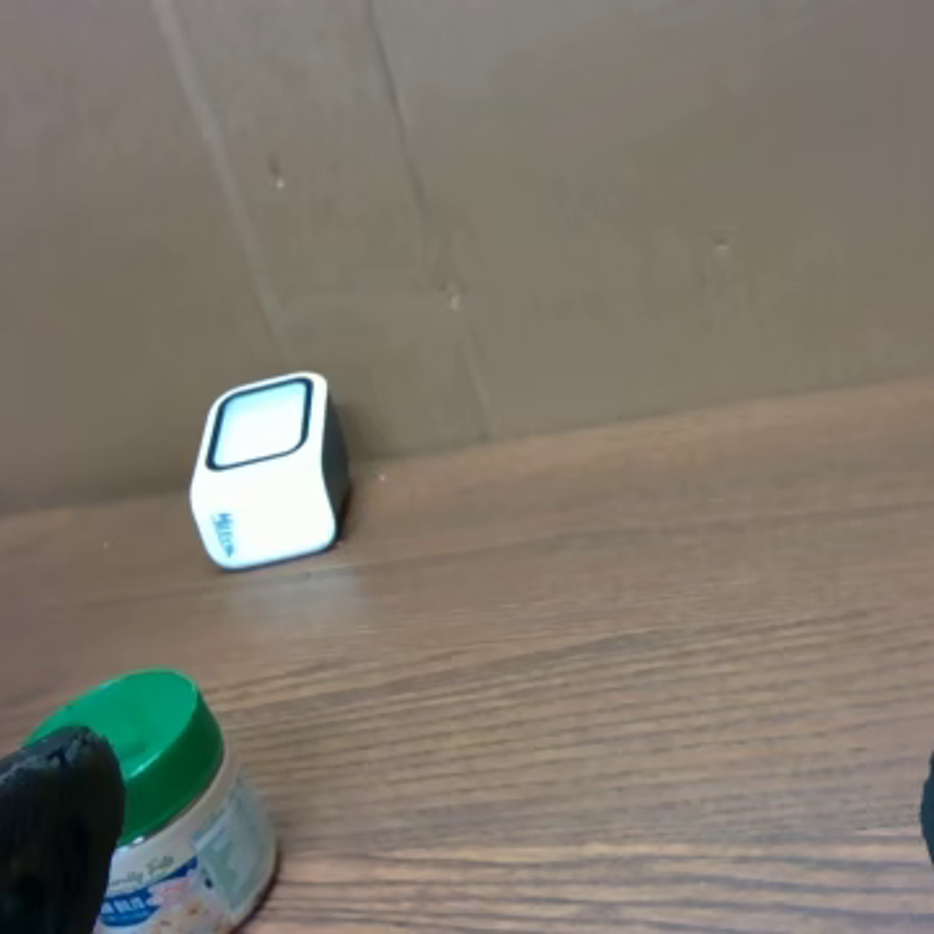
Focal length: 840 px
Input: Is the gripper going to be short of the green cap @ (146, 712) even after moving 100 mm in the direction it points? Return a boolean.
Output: True
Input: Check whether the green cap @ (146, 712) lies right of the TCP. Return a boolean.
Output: False
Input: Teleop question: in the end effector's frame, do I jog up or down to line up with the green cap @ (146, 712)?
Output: Down
